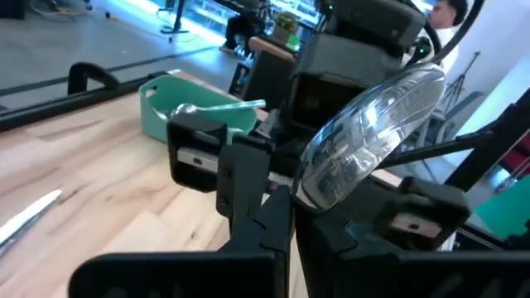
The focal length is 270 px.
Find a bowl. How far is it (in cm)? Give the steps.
Pixel: (302, 192)
Opposite edges: (297, 198), (434, 64)
Span in the image = sqrt((434 - 297)**2 + (198 - 64)**2) = 192 px
True span ~ 6.0 cm
Depth = focal length * true span / span in the image = 270 * 6.0 / 192 = 8.4 cm
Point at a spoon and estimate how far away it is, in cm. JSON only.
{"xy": [225, 107], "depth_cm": 54.1}
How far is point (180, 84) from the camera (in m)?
0.546
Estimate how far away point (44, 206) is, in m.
0.302
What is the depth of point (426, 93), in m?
0.081
